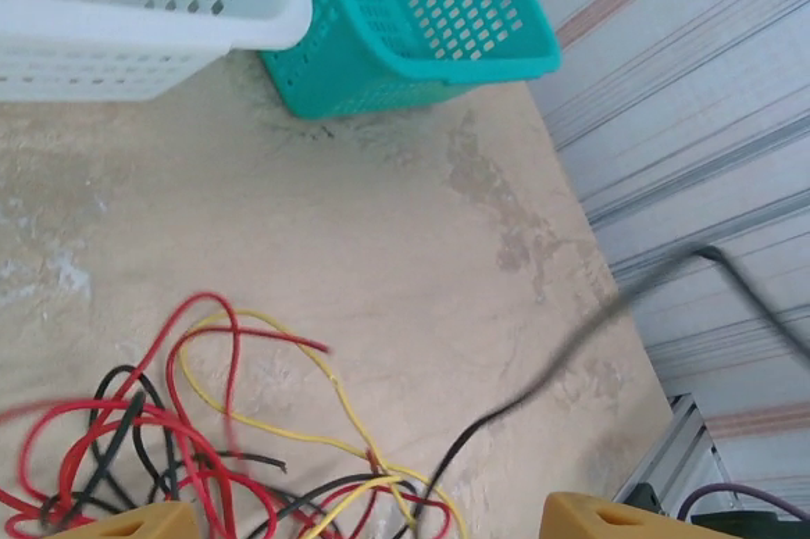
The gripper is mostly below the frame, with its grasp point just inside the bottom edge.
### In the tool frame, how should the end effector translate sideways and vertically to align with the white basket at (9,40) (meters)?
0.113 meters left and 0.077 meters up.

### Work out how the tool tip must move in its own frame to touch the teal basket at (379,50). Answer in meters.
0.008 meters right, 0.076 meters up and 0.248 meters forward.

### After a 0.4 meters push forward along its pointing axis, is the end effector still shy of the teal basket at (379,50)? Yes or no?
No.

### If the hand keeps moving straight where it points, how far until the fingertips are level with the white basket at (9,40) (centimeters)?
12.2 centimeters.

